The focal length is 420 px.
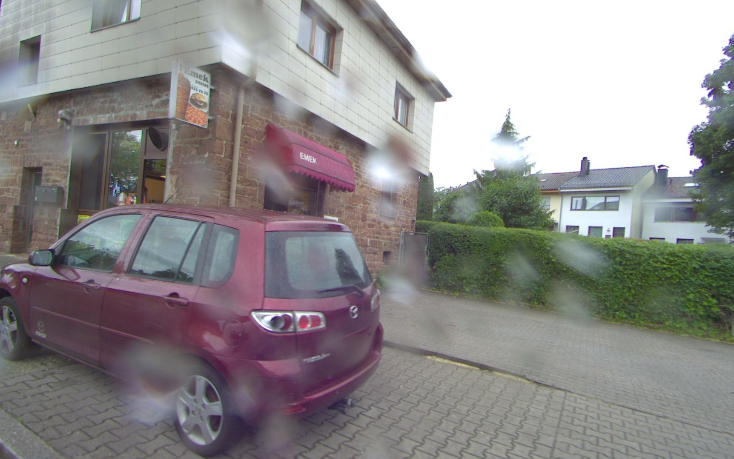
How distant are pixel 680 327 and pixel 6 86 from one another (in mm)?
17226

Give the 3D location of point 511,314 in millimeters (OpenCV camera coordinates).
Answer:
(3403, 1944, 9877)

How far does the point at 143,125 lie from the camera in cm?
833

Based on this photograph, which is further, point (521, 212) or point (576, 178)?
point (576, 178)

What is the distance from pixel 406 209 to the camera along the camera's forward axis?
47.5ft

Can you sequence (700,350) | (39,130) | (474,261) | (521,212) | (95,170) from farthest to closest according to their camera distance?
(521,212), (474,261), (39,130), (95,170), (700,350)

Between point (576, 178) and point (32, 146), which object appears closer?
point (32, 146)

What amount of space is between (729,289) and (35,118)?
1683 cm

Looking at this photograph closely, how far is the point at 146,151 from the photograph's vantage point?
27.4ft

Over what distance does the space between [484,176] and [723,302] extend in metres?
18.0

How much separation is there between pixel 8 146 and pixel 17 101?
127 cm

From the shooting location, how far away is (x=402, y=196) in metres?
14.1

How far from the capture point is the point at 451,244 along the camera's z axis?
42.2ft

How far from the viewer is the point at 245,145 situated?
7.72 metres

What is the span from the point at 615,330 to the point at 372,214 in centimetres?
667

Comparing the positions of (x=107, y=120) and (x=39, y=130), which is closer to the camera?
(x=107, y=120)

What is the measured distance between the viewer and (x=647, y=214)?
38566 mm

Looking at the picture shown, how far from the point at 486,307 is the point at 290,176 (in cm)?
584

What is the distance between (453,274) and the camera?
12.7 meters

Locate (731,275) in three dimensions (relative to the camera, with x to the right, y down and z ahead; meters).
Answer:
(8.50, 1.03, 9.87)

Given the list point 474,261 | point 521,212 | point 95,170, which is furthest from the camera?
point 521,212

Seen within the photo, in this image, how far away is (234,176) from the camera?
7.38 m

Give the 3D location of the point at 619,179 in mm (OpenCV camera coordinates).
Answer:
(22888, -4301, 38523)
